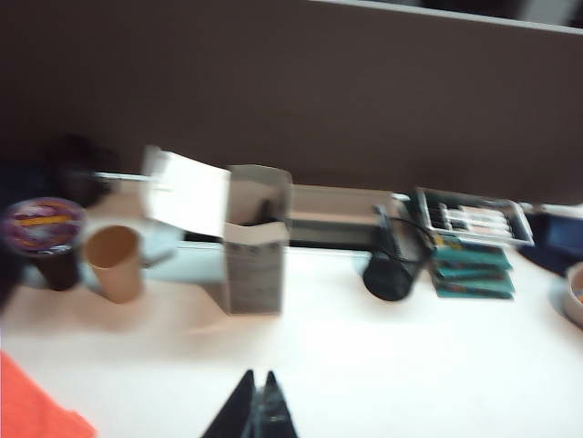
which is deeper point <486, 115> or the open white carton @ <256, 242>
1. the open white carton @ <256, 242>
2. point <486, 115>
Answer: 2.
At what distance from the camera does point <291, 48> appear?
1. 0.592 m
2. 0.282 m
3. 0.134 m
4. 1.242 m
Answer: 1.
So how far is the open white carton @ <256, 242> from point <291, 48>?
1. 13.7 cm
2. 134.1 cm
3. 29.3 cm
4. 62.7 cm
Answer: 3.
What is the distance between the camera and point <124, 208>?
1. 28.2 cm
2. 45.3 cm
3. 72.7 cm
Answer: 3.
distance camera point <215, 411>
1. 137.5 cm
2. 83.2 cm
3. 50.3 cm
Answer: 3.
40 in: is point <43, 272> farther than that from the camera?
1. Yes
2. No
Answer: 2.
